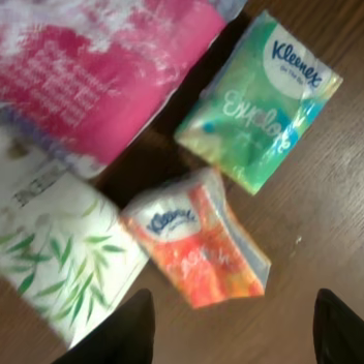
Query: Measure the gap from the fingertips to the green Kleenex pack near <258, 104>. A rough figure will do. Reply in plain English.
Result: Measured from the fingertips, the green Kleenex pack near <258, 104> is 4 in away.
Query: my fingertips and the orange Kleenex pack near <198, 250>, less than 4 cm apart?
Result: no
